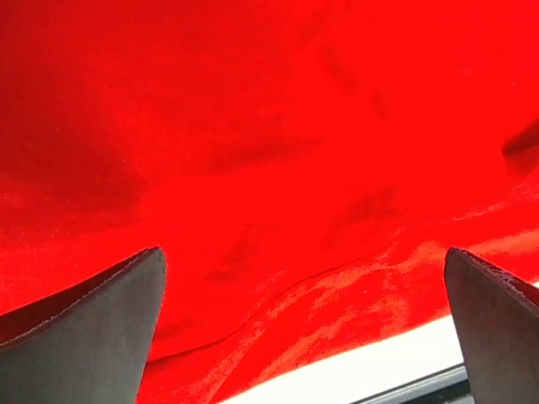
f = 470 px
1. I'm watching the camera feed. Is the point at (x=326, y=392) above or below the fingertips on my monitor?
Below.
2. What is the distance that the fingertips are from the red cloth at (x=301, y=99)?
Around 2.0 inches.
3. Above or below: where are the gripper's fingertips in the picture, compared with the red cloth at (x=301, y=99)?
Below.
